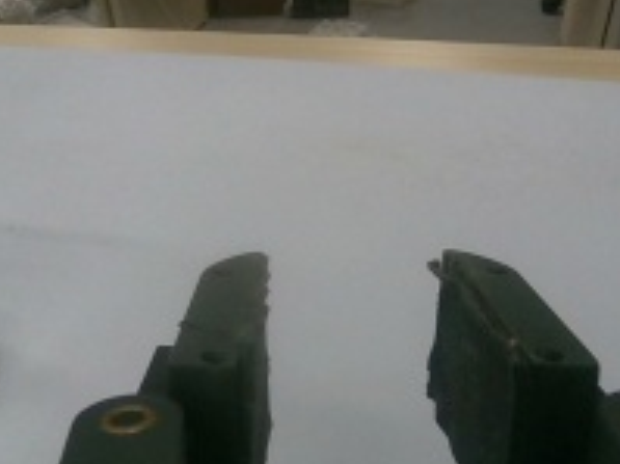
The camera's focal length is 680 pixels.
Q: which is nearer, the surface at column 344, row 297 or the surface at column 403, row 23
A: the surface at column 403, row 23
B: the surface at column 344, row 297
A: B
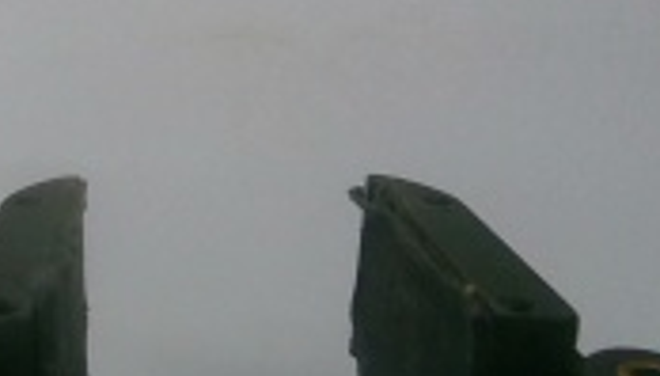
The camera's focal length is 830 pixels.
Q: which is nearer, the surface at column 252, row 188 or the surface at column 36, row 74
A: the surface at column 36, row 74
B: the surface at column 252, row 188
A: B
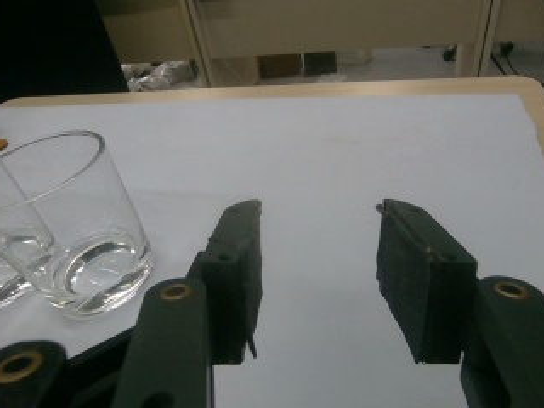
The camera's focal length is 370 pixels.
Q: which is nearer, the surface at column 390, row 135 or the surface at column 179, row 92
A: the surface at column 179, row 92
B: the surface at column 390, row 135
A: B
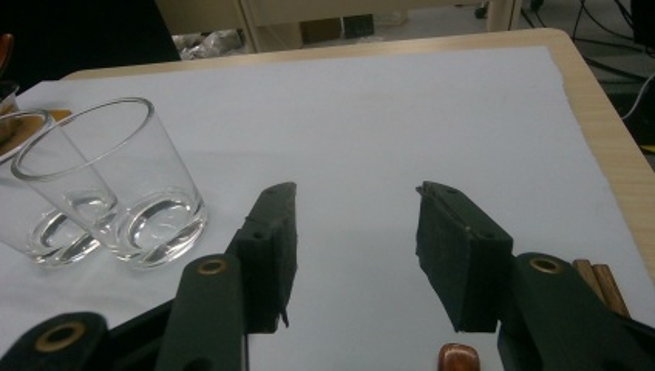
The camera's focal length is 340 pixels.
Q: which is nearer, the surface at column 104, row 135 or the surface at column 102, row 36
A: the surface at column 104, row 135
B: the surface at column 102, row 36
A: A
